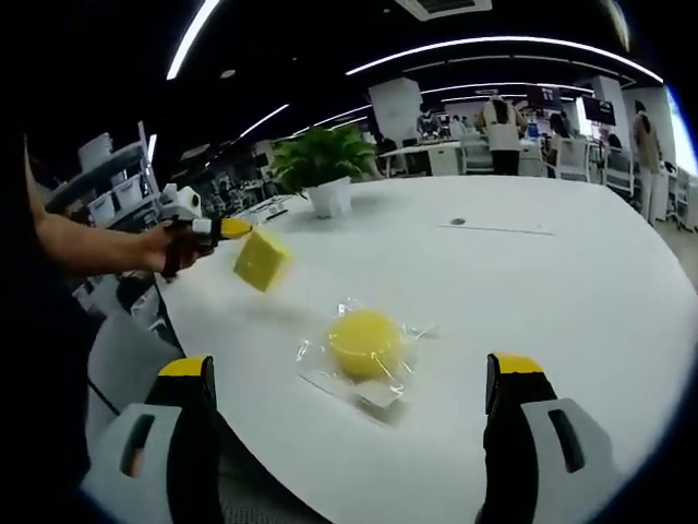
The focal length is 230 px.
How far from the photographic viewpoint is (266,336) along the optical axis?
339 mm

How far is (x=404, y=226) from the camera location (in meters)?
0.58

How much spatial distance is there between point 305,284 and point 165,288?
0.69m

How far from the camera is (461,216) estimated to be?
54.1cm

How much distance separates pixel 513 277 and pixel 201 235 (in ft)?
1.65

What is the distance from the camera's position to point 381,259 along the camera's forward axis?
18.31 inches

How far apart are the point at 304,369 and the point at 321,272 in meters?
0.24

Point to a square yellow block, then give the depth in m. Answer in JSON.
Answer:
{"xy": [263, 259], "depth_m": 0.330}

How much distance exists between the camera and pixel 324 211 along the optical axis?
80.0 cm

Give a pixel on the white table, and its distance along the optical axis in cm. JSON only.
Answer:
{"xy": [545, 295], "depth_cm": 24.2}

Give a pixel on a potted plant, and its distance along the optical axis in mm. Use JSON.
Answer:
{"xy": [322, 164], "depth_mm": 687}

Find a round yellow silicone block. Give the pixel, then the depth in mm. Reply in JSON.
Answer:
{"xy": [365, 341], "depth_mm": 238}

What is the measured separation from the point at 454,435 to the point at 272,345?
0.903ft

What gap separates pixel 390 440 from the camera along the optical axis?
0.16m

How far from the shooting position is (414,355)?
24.6cm

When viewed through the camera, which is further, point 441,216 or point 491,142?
point 491,142

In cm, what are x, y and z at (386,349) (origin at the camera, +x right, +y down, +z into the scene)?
(3.7, 9.6, 22.5)

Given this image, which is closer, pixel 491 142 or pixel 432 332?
pixel 432 332

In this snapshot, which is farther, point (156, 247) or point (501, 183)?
point (501, 183)

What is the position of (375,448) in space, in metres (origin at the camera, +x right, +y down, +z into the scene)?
(0.023, 0.176, 0.158)

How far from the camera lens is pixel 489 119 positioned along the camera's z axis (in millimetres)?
1797
